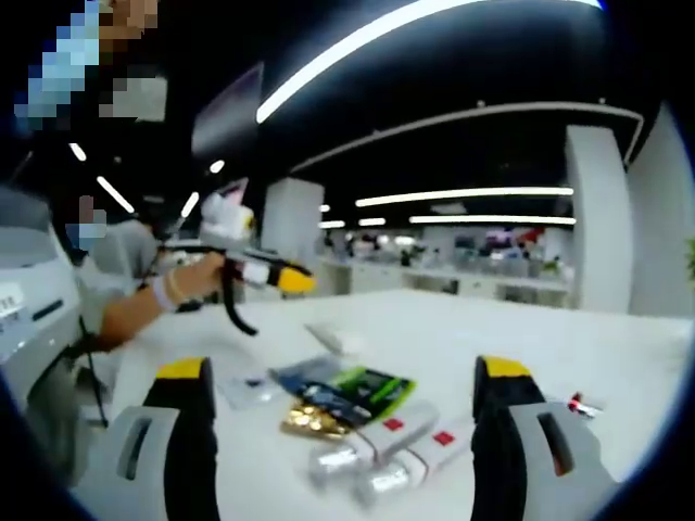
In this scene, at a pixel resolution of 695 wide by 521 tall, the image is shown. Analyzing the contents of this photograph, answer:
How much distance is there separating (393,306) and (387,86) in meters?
2.68

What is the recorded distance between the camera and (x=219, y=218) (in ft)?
0.96

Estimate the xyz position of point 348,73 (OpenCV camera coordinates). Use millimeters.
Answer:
(38, -2178, 2010)

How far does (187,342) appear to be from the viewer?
318mm

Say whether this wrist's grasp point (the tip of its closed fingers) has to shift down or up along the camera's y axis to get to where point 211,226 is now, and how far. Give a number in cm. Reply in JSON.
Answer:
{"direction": "up", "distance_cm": 10.6}

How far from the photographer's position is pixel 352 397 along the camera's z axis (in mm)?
228

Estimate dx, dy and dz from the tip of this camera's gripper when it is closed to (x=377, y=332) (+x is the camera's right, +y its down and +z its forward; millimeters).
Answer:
(60, 100, 355)

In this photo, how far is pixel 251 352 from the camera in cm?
33.2

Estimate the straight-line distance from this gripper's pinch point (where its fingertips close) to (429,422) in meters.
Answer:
0.10

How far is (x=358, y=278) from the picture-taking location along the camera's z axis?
3.29 meters

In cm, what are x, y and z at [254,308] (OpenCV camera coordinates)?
(-25.5, 13.4, 60.9)

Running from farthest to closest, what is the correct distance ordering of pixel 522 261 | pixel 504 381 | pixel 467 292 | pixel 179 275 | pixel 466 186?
pixel 466 186, pixel 522 261, pixel 467 292, pixel 179 275, pixel 504 381

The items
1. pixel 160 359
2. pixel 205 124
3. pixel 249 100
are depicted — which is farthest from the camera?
pixel 205 124

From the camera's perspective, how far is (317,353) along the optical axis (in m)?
0.36

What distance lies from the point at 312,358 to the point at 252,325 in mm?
203

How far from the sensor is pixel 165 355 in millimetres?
251

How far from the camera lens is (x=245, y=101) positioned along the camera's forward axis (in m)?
0.66

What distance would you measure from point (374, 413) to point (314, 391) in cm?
7.7

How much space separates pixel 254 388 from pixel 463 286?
2.42 m

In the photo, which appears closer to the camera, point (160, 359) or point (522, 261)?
point (160, 359)

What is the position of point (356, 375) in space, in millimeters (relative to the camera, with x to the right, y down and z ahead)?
(16, 154, 286)

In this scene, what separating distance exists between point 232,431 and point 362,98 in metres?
3.26

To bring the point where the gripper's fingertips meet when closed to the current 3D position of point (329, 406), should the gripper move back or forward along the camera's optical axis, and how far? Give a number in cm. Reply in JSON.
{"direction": "forward", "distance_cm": 8.1}

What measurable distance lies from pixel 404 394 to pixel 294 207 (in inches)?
187.81

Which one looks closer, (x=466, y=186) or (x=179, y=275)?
(x=179, y=275)

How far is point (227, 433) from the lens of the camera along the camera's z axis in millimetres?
145

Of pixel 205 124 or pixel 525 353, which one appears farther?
pixel 205 124
